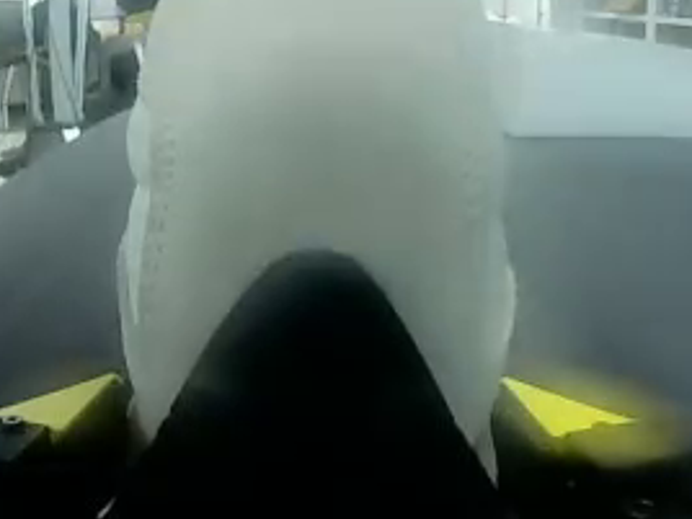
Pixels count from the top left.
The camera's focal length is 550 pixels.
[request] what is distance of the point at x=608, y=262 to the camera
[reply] ~23.1cm
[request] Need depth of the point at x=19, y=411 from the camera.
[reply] ~8.2cm
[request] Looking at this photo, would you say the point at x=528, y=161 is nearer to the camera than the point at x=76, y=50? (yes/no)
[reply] yes
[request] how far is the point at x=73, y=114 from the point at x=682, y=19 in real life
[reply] ~391.3cm
